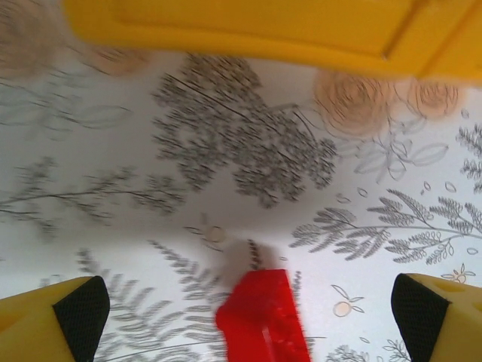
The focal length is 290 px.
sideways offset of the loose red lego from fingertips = right by 0.5 centimeters
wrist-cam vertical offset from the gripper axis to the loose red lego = down by 2.0 centimeters
